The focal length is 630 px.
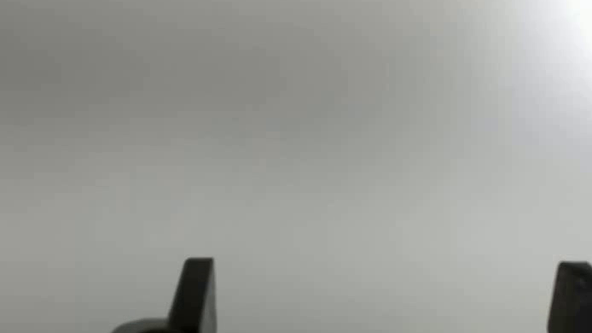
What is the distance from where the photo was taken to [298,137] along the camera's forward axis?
39.5 centimetres

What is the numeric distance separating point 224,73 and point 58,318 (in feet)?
0.56

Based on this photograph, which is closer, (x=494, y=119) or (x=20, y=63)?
(x=20, y=63)

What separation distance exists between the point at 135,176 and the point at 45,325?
0.309 ft

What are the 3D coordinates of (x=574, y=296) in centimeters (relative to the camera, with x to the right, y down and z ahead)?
(6.6, 3.1, 15.0)

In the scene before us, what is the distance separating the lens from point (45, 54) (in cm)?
34.4

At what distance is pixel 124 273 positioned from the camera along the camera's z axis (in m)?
0.34

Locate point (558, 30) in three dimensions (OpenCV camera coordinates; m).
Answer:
(0.196, -0.101, 0.488)

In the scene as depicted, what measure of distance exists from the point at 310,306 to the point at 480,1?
0.25 m

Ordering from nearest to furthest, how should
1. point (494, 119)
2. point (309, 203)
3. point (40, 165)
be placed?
1. point (40, 165)
2. point (309, 203)
3. point (494, 119)

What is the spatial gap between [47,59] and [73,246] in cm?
10.4

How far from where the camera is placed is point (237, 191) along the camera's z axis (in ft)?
1.23

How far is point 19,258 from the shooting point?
322 millimetres

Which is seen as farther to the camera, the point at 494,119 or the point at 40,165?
the point at 494,119

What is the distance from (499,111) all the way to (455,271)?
0.12 metres

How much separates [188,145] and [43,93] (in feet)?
0.28

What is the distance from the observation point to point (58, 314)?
32.4 cm

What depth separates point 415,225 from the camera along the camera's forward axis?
1.373ft

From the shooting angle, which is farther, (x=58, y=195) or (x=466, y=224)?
(x=466, y=224)

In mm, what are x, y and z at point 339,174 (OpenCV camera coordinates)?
(27, 6, 403)

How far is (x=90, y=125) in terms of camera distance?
1.141 feet

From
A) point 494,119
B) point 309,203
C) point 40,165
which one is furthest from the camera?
point 494,119

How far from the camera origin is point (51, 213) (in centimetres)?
33.2
